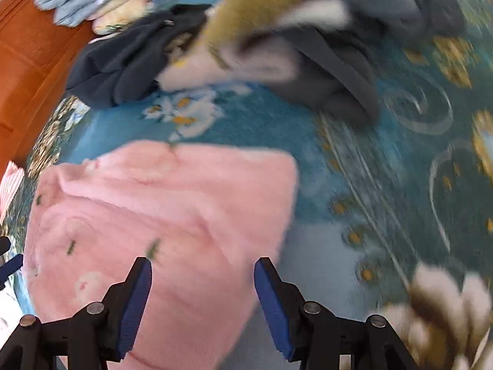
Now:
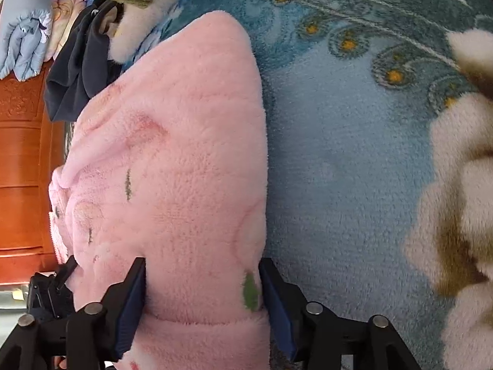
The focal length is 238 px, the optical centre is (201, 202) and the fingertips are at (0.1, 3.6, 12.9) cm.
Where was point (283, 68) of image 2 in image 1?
[304, 222]
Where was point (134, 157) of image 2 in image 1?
[169, 233]
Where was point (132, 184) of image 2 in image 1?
[161, 255]
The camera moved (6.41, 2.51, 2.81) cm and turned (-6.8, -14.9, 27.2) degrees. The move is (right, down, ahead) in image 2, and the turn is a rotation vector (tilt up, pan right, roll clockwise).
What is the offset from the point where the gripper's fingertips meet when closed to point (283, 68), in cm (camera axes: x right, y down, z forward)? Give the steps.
Match in image 1: (304, 222)
Lens distortion: large, but it has little effect on this depth
Without the rotation = (304, 222) rotated by (6.8, 14.9, -27.2) degrees = (378, 121)
Parallax in x = 378 - 283 = 95 px
Pixels from centre = 378 - 201 = 177 px
Depth = (focal length * move right - pixels from centre * move ahead) / parallax = (238 * 6.41 - 177 * 2.81) / 95 = (1525.58 - 497.37) / 95 = 1028.21 / 95 = 10.8 cm
Right of the camera: about 4.4 cm
Down from the camera: about -7.2 cm
Offset = (right, down, depth) - fingertips = (4.4, -7.2, 10.8) - (0.1, 3.6, 12.9) = (4.3, -10.8, -2.1) cm
Between the fingers? no
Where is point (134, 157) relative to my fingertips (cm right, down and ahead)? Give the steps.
Match in image 1: (169, 233)
Lens distortion: small
Without the rotation = (169, 233) rotated by (6.8, 14.9, -27.2) degrees = (240, 202)
Parallax in x = 240 - 134 = 106 px
Pixels from centre = 240 - 201 = 39 px
Depth = (focal length * move right - pixels from centre * move ahead) / parallax = (238 * 6.41 - 39 * 2.81) / 106 = (1525.58 - 109.59) / 106 = 1415.99 / 106 = 13.4 cm
Right of the camera = (x - centre x) * depth / focal length = (134 - 201) * 13.4 / 238 = -3.8 cm
Down from the camera = (y - centre y) * depth / focal length = (157 - 202) * 13.4 / 238 = -2.5 cm
Offset = (right, down, depth) - fingertips = (-3.8, -2.5, 13.4) - (0.1, 3.6, 12.9) = (-3.9, -6.1, 0.5) cm
Between the fingers? no
